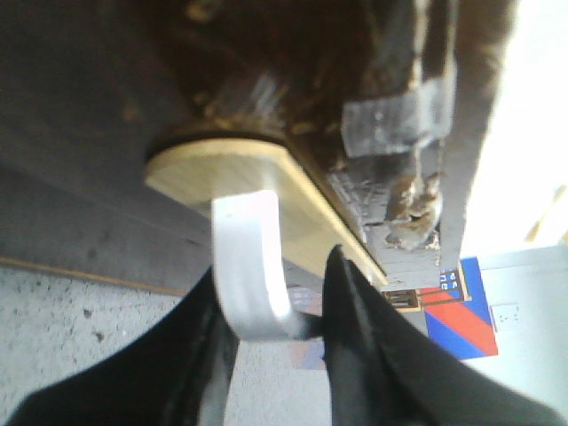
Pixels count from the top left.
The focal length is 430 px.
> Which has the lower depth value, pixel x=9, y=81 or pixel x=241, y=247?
Pixel x=9, y=81
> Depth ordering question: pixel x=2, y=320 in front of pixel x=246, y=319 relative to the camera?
No
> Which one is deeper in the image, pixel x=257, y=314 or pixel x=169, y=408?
Pixel x=257, y=314
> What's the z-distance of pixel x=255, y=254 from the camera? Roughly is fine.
~3 in
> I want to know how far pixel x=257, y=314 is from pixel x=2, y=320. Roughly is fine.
~7 in
